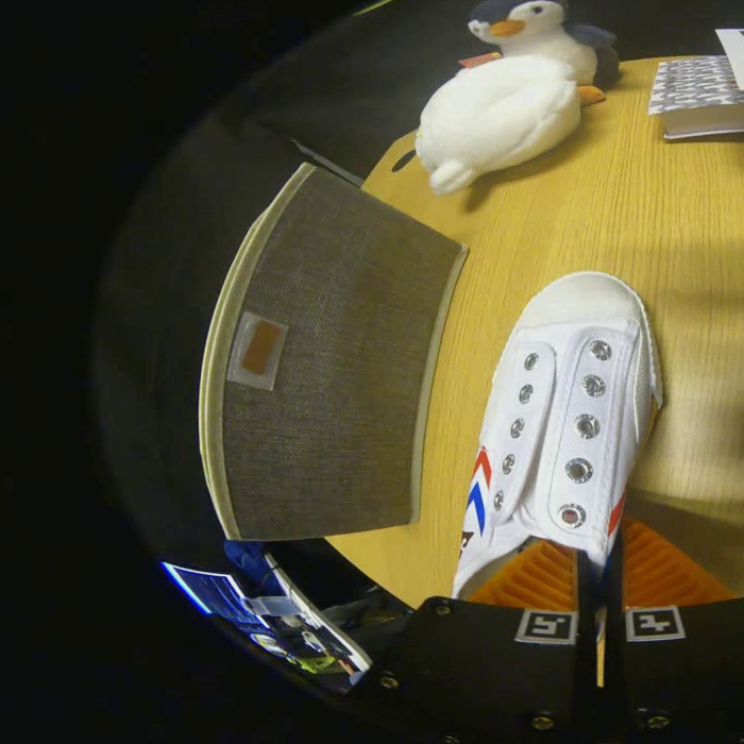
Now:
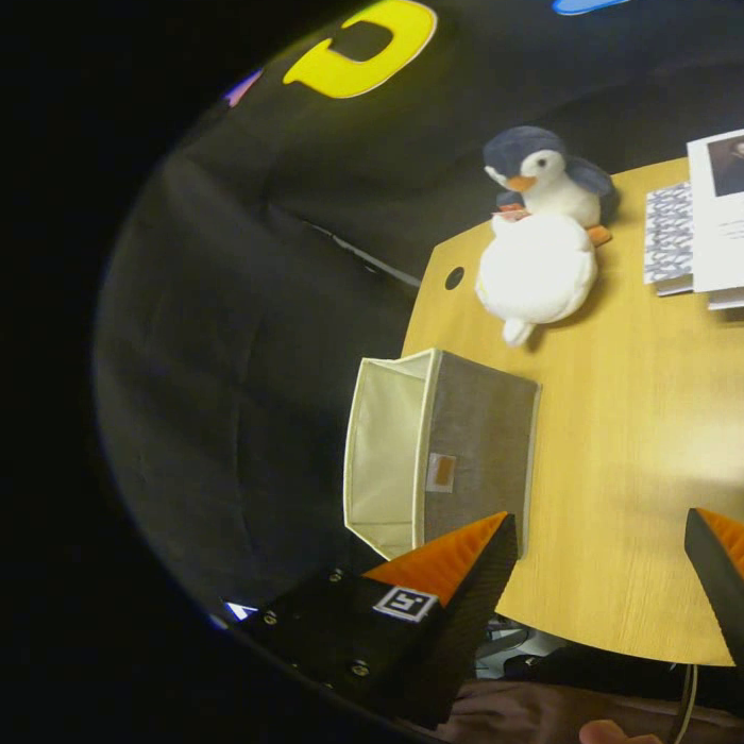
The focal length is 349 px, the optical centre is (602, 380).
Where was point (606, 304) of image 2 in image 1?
[586, 151]
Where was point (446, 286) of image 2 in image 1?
[393, 169]
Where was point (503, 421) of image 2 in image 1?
[390, 288]
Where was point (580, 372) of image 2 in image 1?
[533, 229]
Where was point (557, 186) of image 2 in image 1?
[548, 36]
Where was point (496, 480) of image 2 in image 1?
[363, 387]
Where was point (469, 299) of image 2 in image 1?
[411, 175]
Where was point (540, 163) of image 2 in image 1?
[534, 9]
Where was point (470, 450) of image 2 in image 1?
[319, 321]
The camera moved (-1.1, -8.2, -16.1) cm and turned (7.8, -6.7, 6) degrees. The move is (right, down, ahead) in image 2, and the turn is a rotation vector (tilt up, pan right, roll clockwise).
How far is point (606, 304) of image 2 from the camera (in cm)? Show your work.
In image 1: (586, 151)
Lens distortion: too large to triangulate
Estimated depth ≈ 43.0 cm
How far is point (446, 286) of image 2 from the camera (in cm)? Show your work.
In image 1: (393, 169)
Lens distortion: too large to triangulate
Estimated depth ≈ 65.8 cm
